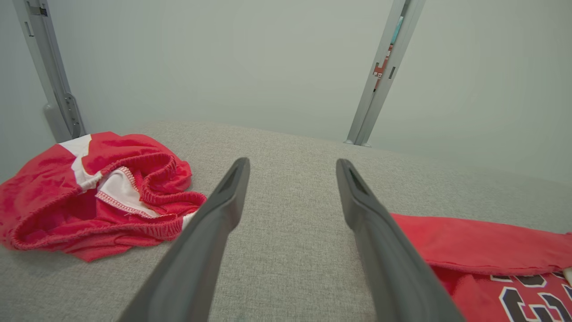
- the garment at x=482, y=246 depth value: 8.9 inches
- the spot at pixel x=271, y=172 depth value: 12.2 inches
- the spot at pixel x=171, y=169 depth value: 9.1 inches
